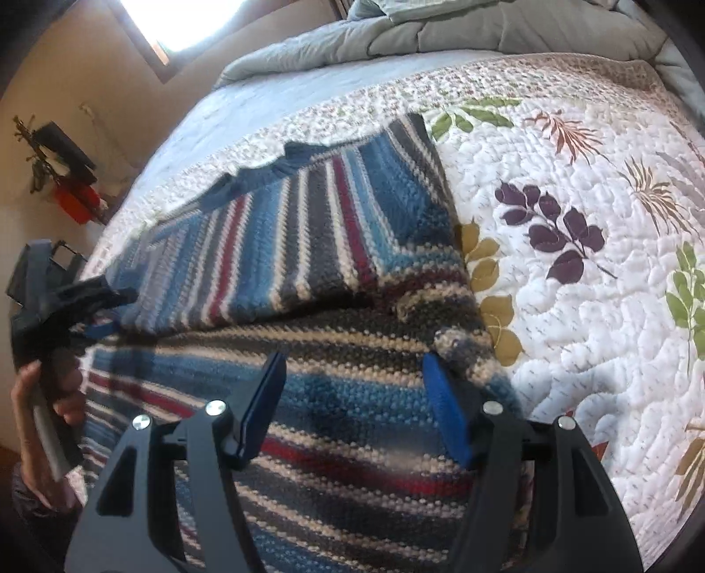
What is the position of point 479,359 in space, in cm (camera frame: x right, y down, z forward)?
(5.3, 2.9, 10.4)

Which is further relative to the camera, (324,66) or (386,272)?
(324,66)

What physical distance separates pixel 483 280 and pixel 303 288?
0.346ft

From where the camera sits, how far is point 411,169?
0.168 m

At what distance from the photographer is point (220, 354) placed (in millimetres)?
172

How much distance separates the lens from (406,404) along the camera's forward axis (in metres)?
0.115

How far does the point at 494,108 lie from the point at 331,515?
0.375 meters

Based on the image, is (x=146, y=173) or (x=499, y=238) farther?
(x=146, y=173)

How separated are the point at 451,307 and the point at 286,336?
0.096 meters

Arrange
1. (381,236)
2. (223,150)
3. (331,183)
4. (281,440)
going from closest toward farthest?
1. (281,440)
2. (381,236)
3. (331,183)
4. (223,150)

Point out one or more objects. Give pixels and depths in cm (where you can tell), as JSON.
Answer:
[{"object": "grey duvet", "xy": [440, 30]}, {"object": "white quilt", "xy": [573, 308], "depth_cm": 11.3}, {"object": "red box", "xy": [75, 199]}, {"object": "sweater", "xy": [308, 247], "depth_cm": 18.0}]

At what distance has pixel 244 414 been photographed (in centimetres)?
7.2

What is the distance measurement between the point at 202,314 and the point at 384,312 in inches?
5.77

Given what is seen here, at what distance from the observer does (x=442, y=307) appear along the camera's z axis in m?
0.123

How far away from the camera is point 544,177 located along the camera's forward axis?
15.7 centimetres

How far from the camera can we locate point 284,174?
0.896ft

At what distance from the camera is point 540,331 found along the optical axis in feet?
0.381

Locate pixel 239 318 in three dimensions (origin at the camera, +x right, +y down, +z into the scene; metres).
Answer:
(-0.081, 0.020, 0.176)
